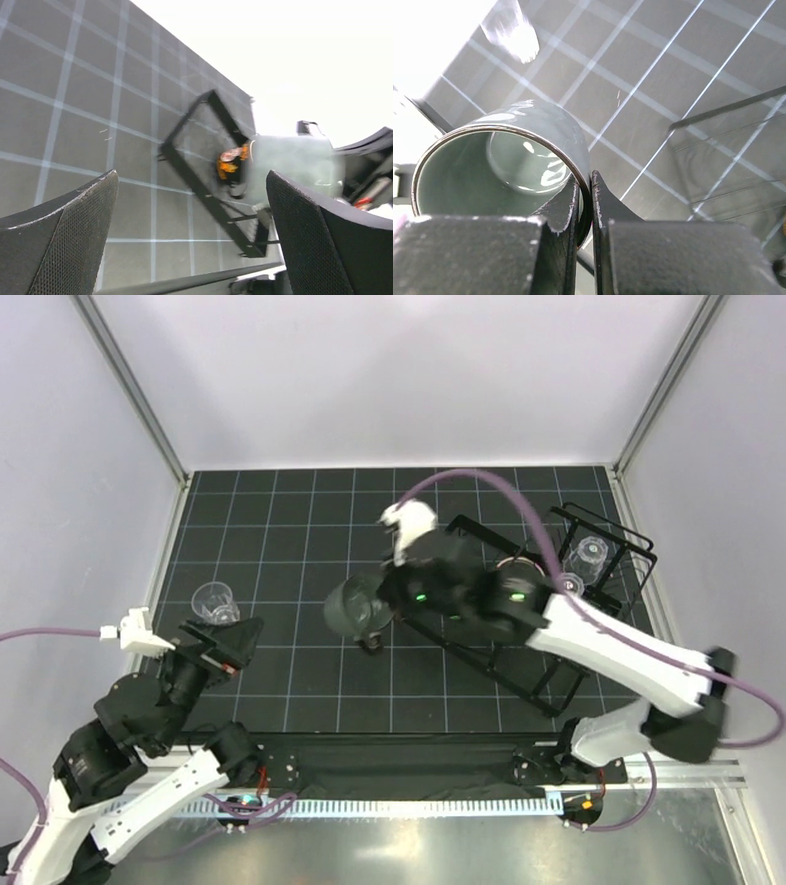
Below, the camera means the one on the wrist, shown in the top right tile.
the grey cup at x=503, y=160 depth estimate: 0.182 meters
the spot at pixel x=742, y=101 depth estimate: 0.404 meters
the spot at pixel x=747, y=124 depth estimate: 0.396 meters
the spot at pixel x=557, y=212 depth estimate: 0.084 meters
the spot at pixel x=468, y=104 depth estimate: 0.540 meters
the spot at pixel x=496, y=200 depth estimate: 0.169 meters
